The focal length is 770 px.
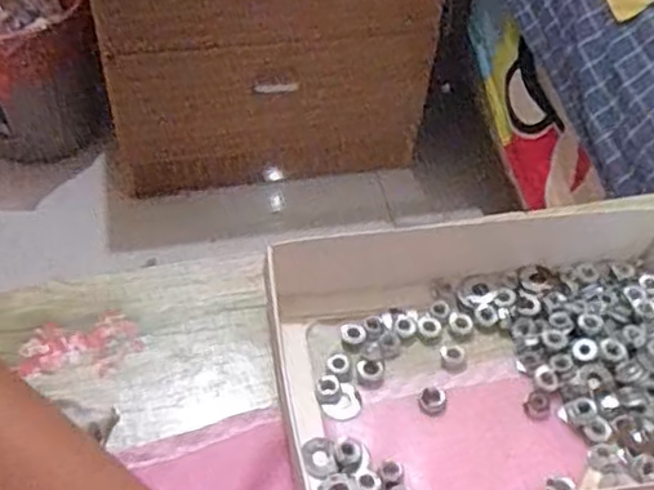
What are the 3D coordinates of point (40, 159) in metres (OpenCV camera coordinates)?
(-0.380, -0.114, 1.010)

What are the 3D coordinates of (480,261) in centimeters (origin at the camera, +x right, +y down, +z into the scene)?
(7.8, 0.8, 39.2)

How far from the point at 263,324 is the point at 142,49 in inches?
23.73

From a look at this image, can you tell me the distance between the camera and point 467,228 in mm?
384

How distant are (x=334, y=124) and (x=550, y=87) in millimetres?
285

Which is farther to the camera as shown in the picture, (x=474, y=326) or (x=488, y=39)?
(x=488, y=39)

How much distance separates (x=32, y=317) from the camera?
373 mm

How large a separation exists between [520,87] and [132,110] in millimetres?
452

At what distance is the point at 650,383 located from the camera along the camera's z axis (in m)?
0.35

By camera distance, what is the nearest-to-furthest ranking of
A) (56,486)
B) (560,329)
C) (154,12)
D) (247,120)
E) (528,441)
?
(56,486), (528,441), (560,329), (154,12), (247,120)

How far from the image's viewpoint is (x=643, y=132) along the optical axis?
0.69 meters

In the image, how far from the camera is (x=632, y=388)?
1.154ft

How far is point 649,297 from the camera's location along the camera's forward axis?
388 millimetres

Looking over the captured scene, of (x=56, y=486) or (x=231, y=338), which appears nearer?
(x=56, y=486)

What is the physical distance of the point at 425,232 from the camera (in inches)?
14.92

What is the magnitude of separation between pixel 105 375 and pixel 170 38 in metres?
0.62

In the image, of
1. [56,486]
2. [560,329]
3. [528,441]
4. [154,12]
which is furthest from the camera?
[154,12]

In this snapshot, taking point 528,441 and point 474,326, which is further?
point 474,326

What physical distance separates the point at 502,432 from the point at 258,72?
678mm

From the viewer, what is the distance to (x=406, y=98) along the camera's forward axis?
984 millimetres

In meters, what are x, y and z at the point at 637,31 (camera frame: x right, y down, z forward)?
(0.293, -0.201, 0.738)

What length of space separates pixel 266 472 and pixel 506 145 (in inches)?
24.18

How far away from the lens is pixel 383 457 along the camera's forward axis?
1.069 feet
